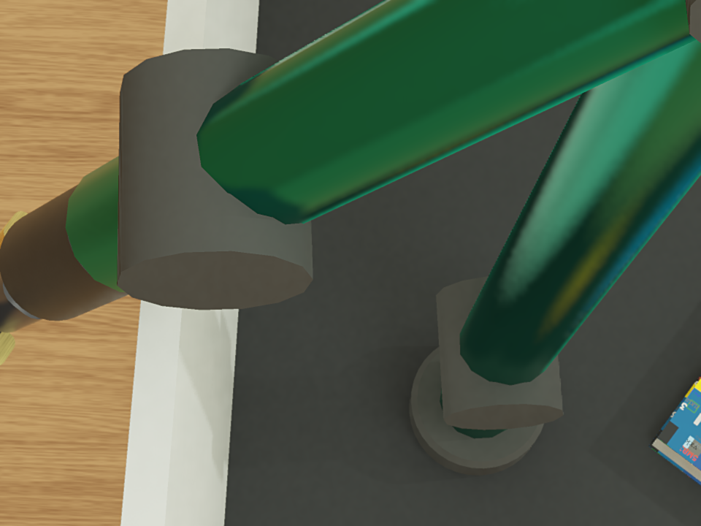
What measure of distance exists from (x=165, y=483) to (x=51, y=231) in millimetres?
143

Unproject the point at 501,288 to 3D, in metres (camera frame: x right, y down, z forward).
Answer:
(0.074, 0.013, 0.695)

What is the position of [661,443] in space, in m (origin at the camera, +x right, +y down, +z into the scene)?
(0.213, 0.123, 0.971)

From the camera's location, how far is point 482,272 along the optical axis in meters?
1.03

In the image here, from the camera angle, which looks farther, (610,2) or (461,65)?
(461,65)

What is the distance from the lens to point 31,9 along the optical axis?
1984mm

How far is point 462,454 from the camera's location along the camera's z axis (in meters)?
0.95

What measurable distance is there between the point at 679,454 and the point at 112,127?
1157mm

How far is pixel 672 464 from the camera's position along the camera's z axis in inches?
38.78

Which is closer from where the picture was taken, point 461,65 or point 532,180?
point 461,65

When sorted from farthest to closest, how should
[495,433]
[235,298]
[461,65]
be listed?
1. [495,433]
2. [235,298]
3. [461,65]

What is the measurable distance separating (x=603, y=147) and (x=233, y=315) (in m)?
0.51

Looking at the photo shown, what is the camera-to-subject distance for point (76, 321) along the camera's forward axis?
6.047ft

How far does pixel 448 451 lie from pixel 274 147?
20.30 inches

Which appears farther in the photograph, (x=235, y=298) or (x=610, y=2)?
(x=235, y=298)

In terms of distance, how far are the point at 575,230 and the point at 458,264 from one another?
454 millimetres

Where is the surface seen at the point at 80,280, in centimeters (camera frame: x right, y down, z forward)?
(-11.0, 0.7, 57.9)

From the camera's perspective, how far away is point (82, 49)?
77.40 inches

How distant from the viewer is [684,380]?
100.4 centimetres

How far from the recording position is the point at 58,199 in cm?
58.9

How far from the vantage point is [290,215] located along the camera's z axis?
49.2 centimetres

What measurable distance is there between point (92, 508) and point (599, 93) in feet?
4.55

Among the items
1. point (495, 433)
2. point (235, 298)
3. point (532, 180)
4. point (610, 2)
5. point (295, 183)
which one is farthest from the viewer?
point (532, 180)
